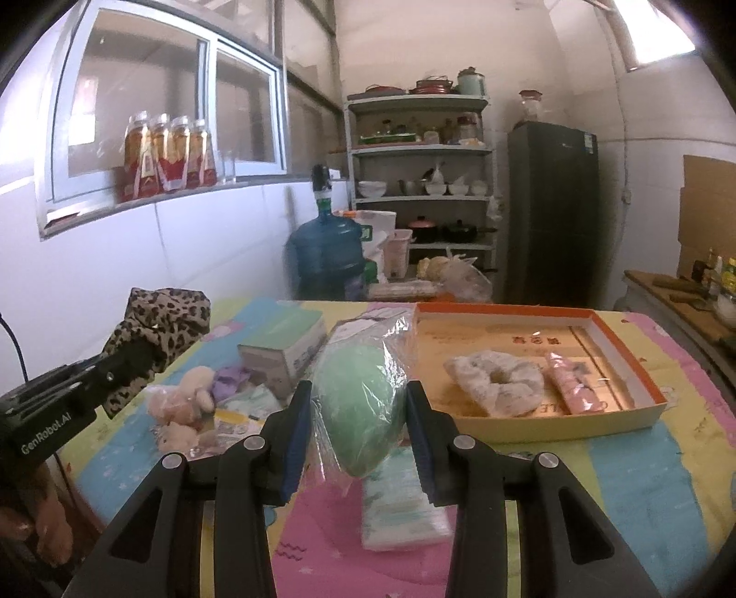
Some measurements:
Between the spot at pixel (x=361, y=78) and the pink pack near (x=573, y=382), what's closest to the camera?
The pink pack near (x=573, y=382).
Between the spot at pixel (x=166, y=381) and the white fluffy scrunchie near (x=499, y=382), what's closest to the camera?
The white fluffy scrunchie near (x=499, y=382).
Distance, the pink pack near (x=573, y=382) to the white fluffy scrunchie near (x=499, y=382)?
8.4 cm.
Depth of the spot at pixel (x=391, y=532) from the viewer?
13.6 cm.
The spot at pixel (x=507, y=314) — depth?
38.2 cm.
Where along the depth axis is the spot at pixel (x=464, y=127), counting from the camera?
168.5 cm.
